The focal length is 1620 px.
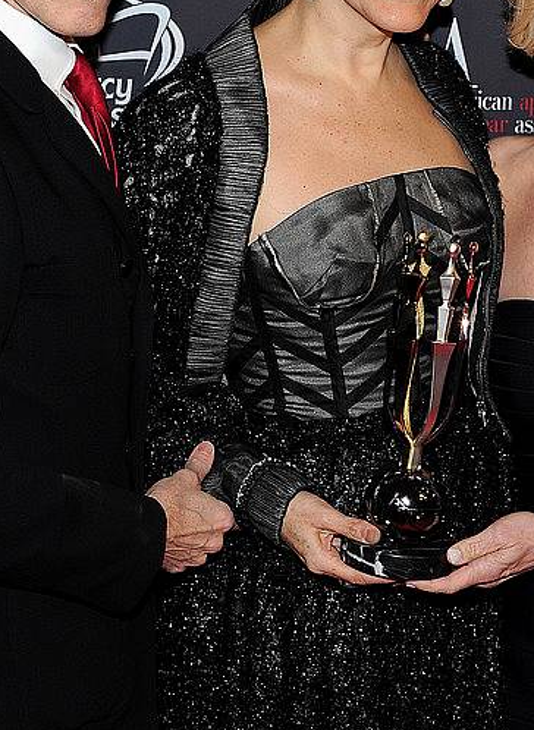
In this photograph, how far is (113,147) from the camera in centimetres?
216

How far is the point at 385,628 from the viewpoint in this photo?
2.25 meters

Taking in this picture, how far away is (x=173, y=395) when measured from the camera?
2.29 metres

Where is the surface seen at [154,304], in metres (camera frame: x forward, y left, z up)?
(2.23, 0.15, 0.08)

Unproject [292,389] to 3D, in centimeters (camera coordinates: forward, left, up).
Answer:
(227, -4, -3)

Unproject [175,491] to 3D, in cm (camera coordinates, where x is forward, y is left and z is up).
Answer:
(209, 12, -16)

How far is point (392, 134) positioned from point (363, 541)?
627 millimetres

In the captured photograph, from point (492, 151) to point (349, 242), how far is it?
466mm

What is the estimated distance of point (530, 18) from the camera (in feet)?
7.80

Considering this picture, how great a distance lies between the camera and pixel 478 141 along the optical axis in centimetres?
246

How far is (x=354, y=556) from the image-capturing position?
210 cm

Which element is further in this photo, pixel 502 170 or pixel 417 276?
pixel 502 170

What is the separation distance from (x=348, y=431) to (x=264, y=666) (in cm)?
35

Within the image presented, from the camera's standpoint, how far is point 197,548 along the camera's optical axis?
2.08 metres

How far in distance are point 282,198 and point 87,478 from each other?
56cm

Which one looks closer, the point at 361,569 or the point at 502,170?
the point at 361,569

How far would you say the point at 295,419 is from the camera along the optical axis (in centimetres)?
229

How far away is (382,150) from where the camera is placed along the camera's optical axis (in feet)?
7.63

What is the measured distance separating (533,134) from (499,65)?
193 mm

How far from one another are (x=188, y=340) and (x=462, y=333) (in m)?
0.40
